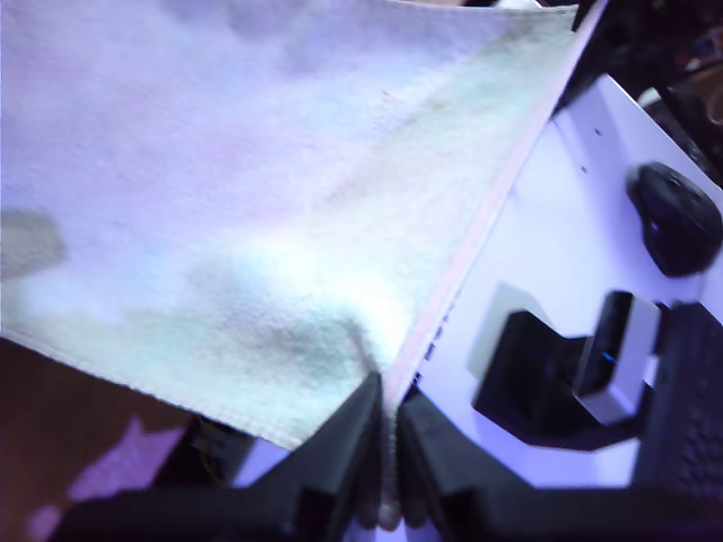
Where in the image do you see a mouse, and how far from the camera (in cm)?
(677, 216), 49.4 cm

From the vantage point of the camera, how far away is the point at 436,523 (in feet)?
0.25

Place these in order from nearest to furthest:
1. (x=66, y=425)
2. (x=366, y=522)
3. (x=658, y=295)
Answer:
(x=366, y=522) → (x=66, y=425) → (x=658, y=295)

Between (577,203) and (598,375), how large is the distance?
23.0 centimetres

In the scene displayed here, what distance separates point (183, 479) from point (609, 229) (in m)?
0.41

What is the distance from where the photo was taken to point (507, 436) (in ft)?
1.24

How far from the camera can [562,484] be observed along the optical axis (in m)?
0.39

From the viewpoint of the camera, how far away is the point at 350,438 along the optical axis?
0.10m

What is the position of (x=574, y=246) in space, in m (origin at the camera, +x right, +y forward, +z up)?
(0.182, 0.454, 0.027)

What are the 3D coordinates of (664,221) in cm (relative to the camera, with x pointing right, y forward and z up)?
(28.7, 50.0, 5.4)

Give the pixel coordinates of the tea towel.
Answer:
(250,203)

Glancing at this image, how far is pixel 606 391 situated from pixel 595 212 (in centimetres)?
25.0

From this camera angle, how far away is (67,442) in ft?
0.79

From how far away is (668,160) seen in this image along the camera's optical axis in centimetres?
55.1

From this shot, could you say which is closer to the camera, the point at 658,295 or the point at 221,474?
the point at 221,474

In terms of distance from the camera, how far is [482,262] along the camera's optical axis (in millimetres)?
402

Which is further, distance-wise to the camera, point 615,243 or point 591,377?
point 615,243

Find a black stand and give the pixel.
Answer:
(576, 374)

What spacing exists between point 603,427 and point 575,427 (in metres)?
0.03

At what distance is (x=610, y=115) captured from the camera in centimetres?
51.9
